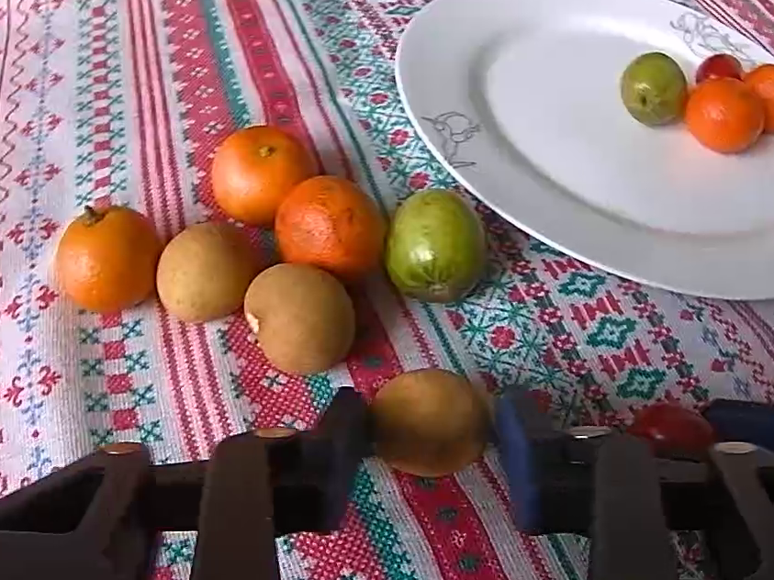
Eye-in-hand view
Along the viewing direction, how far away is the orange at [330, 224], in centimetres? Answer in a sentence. The orange at [330, 224] has a depth from the camera of 18.3 centimetres.
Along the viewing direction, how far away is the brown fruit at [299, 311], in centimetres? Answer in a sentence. The brown fruit at [299, 311] has a depth from the camera of 16.6 centimetres.
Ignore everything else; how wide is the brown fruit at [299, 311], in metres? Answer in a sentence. The estimated width of the brown fruit at [299, 311] is 0.026 metres.
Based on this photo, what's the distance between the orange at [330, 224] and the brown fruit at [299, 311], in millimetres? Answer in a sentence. The orange at [330, 224] and the brown fruit at [299, 311] sit about 28 millimetres from each other.
